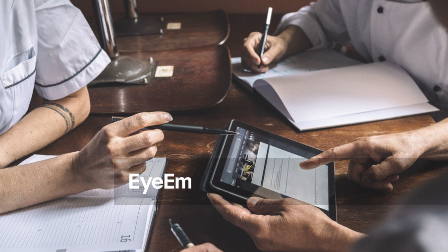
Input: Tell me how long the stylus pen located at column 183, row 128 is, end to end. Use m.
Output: About 0.140 metres
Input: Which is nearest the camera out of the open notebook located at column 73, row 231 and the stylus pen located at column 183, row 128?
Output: The open notebook
